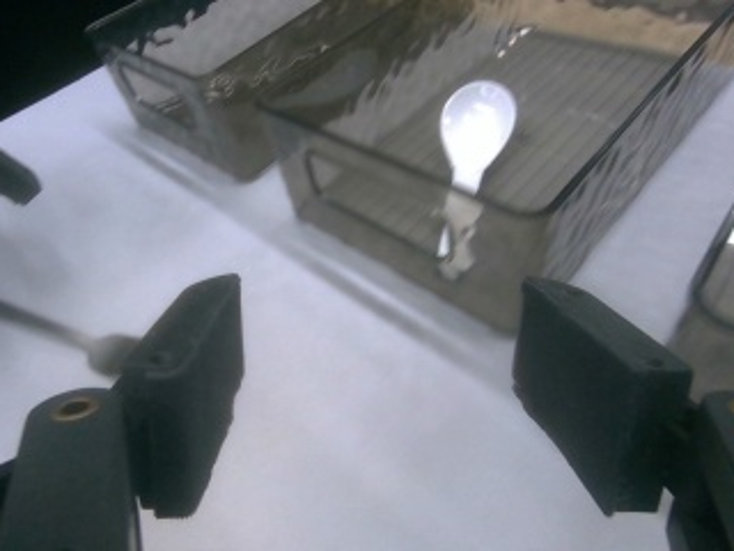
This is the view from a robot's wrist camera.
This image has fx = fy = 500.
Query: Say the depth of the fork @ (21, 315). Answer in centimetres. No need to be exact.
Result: 27 centimeters
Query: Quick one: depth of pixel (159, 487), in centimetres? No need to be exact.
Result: 7 centimeters
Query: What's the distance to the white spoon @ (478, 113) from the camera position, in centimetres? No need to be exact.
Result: 30 centimeters
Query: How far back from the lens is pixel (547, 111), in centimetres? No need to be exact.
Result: 32 centimeters
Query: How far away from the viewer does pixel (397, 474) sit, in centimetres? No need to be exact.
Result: 19 centimeters
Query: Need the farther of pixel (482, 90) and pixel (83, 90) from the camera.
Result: Pixel (83, 90)
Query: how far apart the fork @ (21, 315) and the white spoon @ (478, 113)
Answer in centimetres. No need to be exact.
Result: 29 centimeters
